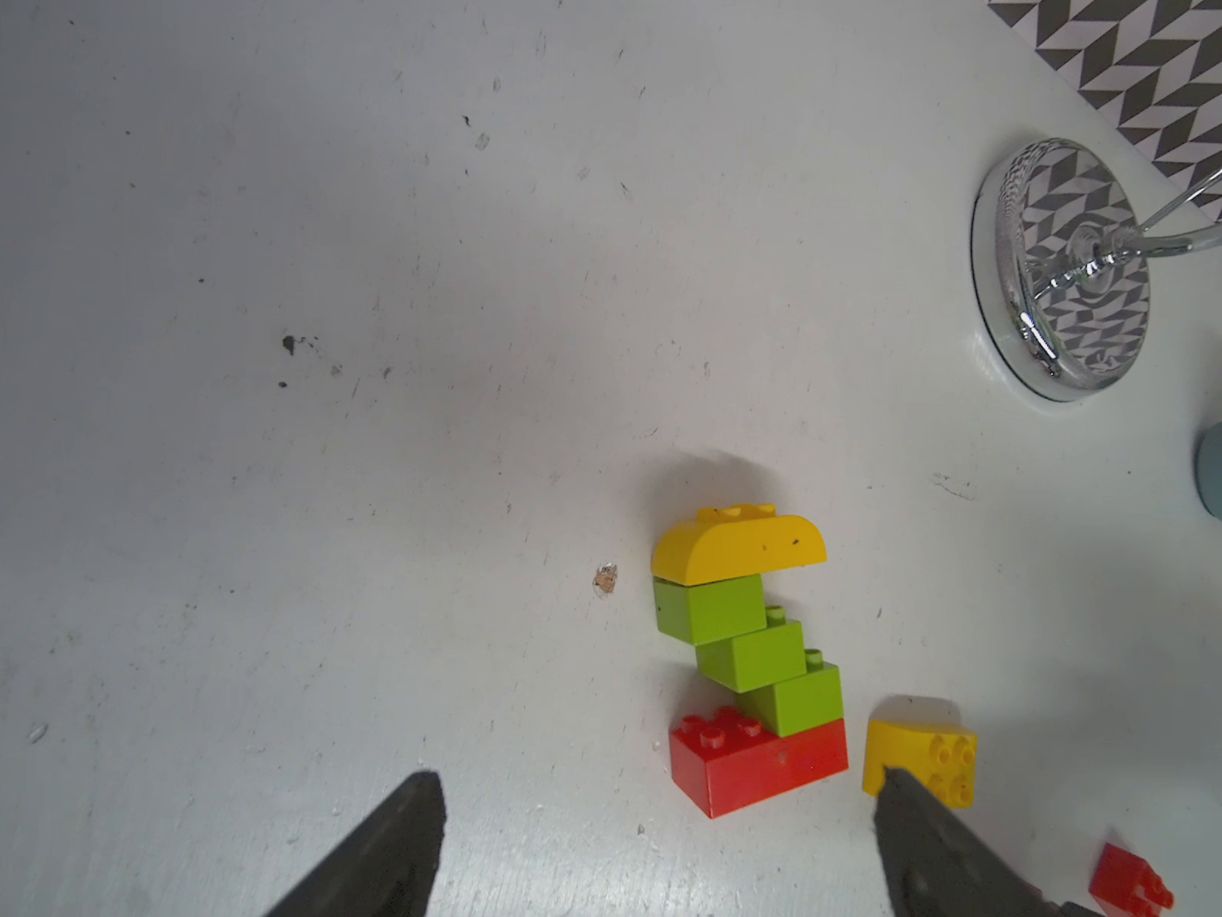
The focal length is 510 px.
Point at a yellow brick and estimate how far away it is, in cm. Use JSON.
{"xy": [932, 753], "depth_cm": 24.3}
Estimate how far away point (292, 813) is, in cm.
16.2
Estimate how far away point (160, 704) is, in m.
0.152
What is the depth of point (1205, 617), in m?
0.381
